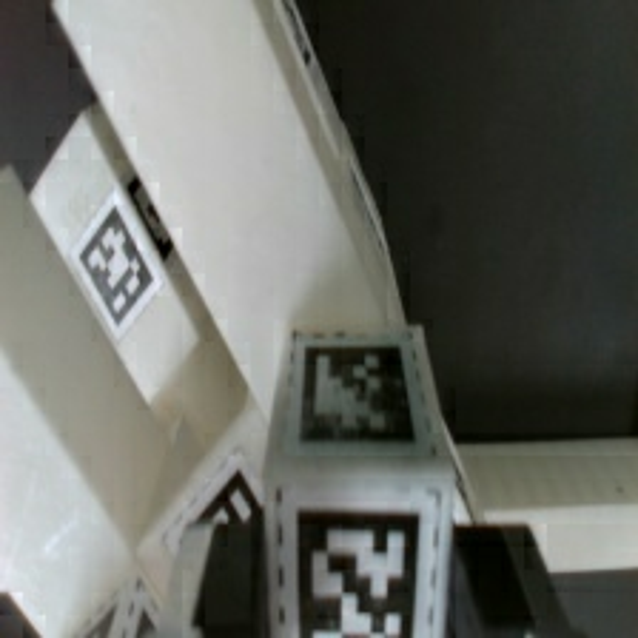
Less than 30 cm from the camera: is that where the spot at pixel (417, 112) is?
Yes.
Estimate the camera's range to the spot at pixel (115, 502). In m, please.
0.113
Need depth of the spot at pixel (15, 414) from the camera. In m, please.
0.103
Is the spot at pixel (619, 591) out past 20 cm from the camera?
Yes.
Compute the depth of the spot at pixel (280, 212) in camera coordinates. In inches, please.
3.7
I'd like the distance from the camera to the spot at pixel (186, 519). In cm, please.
11.2
